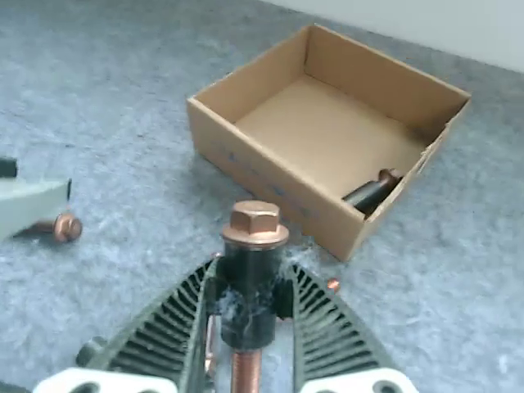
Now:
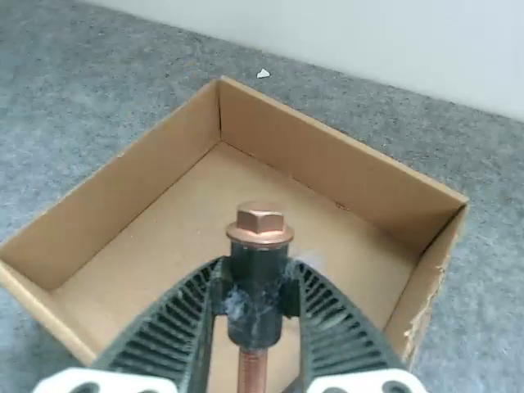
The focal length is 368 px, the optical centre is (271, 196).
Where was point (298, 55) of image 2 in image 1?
[361, 22]
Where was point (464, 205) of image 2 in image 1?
[467, 99]
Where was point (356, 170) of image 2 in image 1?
[399, 82]
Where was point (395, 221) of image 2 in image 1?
[423, 120]
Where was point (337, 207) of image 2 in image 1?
[383, 115]
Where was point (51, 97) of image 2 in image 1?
[189, 42]
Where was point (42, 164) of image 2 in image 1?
[187, 80]
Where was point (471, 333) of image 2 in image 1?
[468, 188]
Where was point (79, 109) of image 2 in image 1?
[207, 50]
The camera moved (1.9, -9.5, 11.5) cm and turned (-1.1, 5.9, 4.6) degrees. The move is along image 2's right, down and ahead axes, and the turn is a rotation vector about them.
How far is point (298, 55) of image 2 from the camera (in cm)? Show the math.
In image 1: (361, 22)
Lens distortion: small
With the camera's turn undone = (361, 22) rotated by (1.1, -5.9, -4.6) degrees = (308, 11)
Shift in y = 11 − 55 = -44 px
Pixels from centre = 11 − 196 = -185 px
Depth = (focal length × move down − pixels from centre × move ahead) ÷ shift = (368 × (-9.5) − (-185) × 11.5) ÷ (-44) = (-3496 − (-2127.5)) ÷ (-44) = -1368.5 ÷ (-44) = 31.1 cm
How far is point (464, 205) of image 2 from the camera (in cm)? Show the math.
In image 1: (467, 99)
Lens distortion: small
With the camera's turn undone = (467, 99) rotated by (1.1, -5.9, -4.6) degrees = (414, 83)
Shift in y = 83 − 205 = -122 px
Pixels from centre = 83 − 196 = -113 px
Depth = (focal length × move down − pixels from centre × move ahead) ÷ shift = (368 × (-9.5) − (-113) × 11.5) ÷ (-122) = (-3496 − (-1299.5)) ÷ (-122) = -2196.5 ÷ (-122) = 18.0 cm
